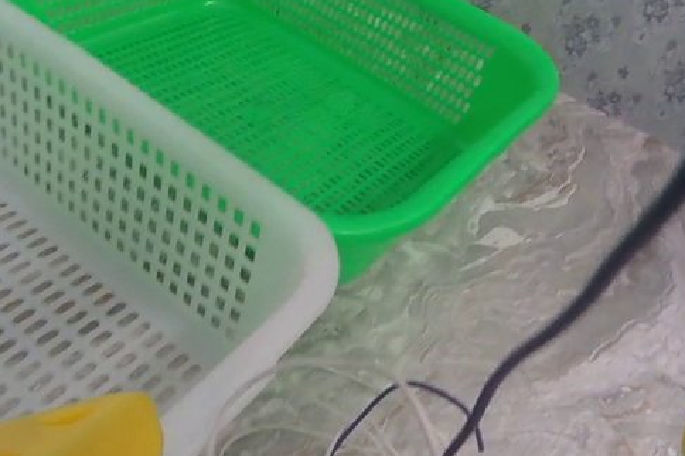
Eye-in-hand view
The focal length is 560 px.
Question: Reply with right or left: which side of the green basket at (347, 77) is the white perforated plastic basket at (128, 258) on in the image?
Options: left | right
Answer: left

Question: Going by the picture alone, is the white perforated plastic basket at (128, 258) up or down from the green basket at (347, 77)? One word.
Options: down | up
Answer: down

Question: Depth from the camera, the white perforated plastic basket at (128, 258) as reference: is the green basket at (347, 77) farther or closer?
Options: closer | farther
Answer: farther

